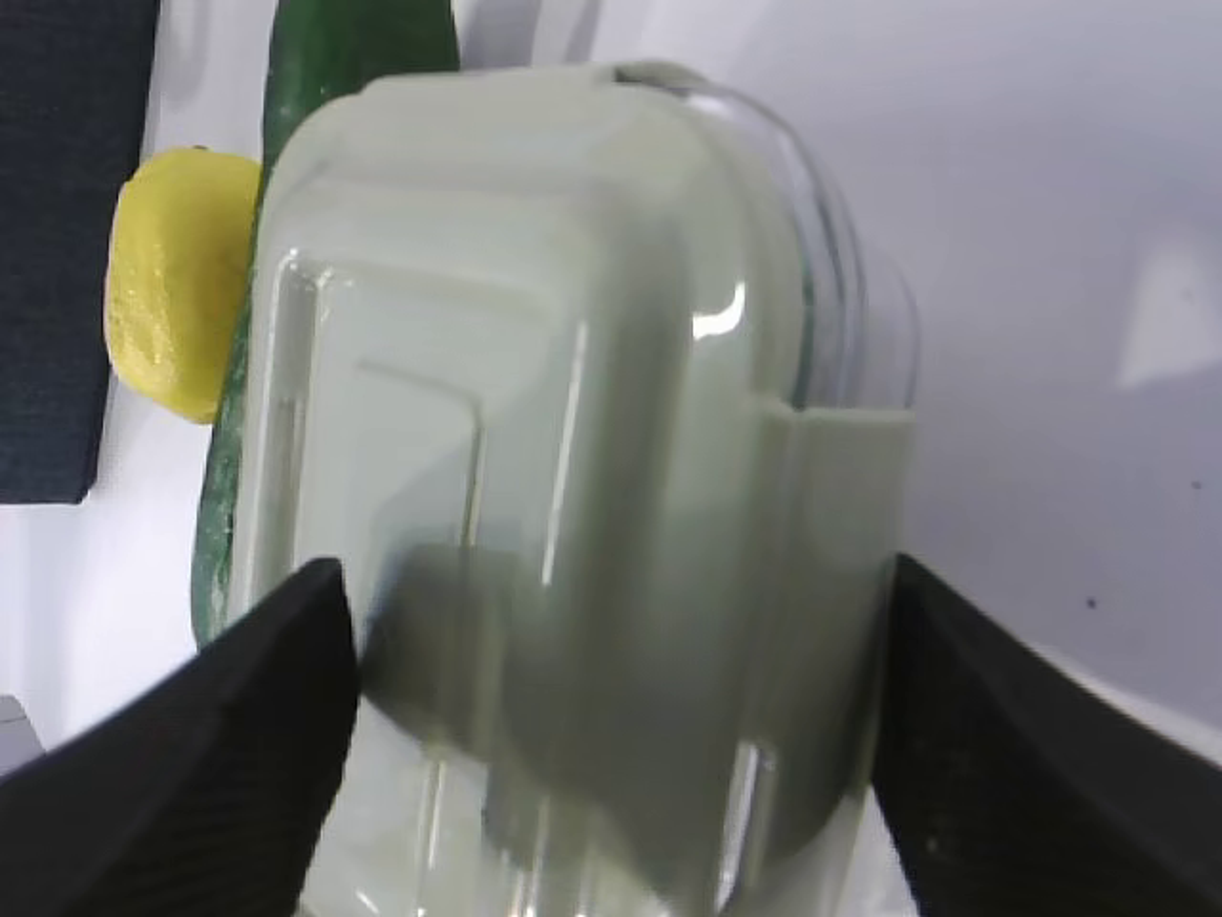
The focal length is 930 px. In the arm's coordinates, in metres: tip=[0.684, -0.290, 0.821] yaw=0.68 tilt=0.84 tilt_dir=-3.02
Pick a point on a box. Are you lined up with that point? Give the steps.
Box: pixel (573, 342)
Where the gripper would land if lowered vertically: (606, 620)
Error right in the picture ~ 0.017 m, ignoring height (the point only appears left of the landing spot because of the viewpoint)
Error up in the picture ~ 0.034 m
Picture right, in the arm's axes = (cos(yaw), sin(yaw)) = (cos(0.68), sin(0.68)) = (0.778, 0.629)
Picture up, in the arm's axes = (-sin(yaw), cos(yaw)) = (-0.629, 0.778)
Move = error right * picture right + error up * picture up = 0.017 * (0.778, 0.629) + 0.034 * (-0.629, 0.778) = (-0.008, 0.037) m
New position = tip + move = (0.684, -0.290) + (-0.008, 0.037) = (0.676, -0.253) m
Distance to move = sqrt((-0.008)**2 + 0.037**2) = 0.038 m
Lined up (within 0.02 m)? 0.038 >= 0.02, so no
